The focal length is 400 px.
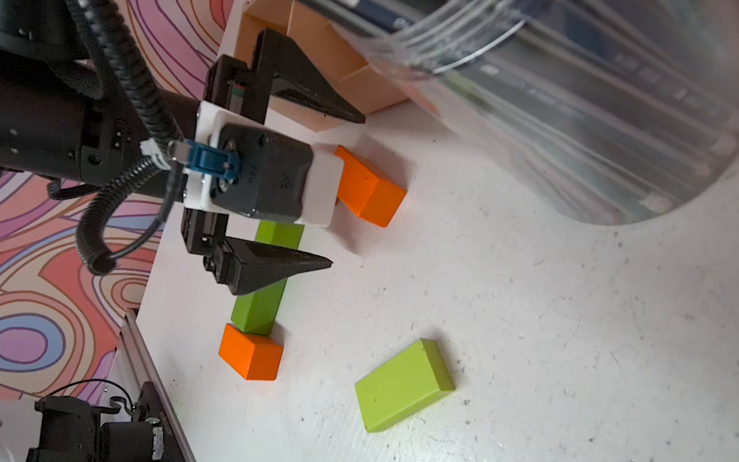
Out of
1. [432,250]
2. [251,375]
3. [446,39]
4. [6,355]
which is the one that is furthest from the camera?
[6,355]

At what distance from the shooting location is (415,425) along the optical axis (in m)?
0.237

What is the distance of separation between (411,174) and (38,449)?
1.392ft

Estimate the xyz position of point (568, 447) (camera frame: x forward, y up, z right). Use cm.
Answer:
(18.2, -9.1, 8.9)

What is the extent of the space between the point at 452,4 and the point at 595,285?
5.95 inches

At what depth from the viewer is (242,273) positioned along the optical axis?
0.231 meters

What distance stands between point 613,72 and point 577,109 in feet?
0.037

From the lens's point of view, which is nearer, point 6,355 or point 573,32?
point 573,32

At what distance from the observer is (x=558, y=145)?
136 mm

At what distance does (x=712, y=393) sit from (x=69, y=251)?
769mm

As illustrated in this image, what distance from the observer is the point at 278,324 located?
36.0 centimetres

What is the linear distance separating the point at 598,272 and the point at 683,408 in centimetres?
5.8

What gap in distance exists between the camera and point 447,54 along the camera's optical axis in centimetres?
10.0

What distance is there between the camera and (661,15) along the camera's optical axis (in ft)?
0.378

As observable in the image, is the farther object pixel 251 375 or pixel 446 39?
pixel 251 375

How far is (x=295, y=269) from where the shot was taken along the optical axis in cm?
26.2

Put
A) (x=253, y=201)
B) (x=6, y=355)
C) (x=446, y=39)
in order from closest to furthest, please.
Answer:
1. (x=446, y=39)
2. (x=253, y=201)
3. (x=6, y=355)

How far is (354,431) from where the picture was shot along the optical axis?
267 mm

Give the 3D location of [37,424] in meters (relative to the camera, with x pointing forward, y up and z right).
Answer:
(0.365, -0.178, -0.328)

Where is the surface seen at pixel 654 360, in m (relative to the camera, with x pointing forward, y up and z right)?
(0.170, -0.050, 0.116)

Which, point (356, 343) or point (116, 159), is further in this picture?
point (356, 343)

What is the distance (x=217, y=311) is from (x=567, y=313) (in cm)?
37.6

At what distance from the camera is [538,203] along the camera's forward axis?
0.728 feet
